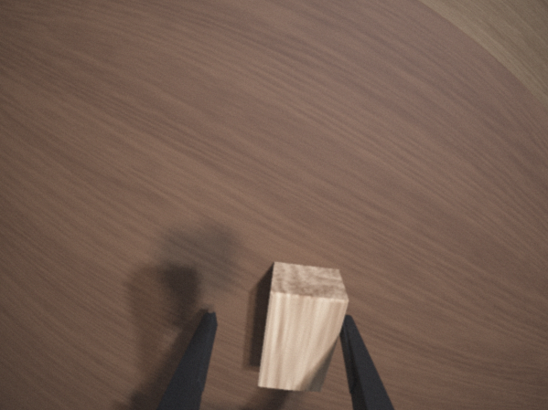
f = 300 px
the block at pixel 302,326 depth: 11 cm.
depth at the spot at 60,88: 12 cm.
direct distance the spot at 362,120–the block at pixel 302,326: 9 cm.
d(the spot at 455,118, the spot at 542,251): 11 cm.
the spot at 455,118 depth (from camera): 12 cm.
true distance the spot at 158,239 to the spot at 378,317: 12 cm.
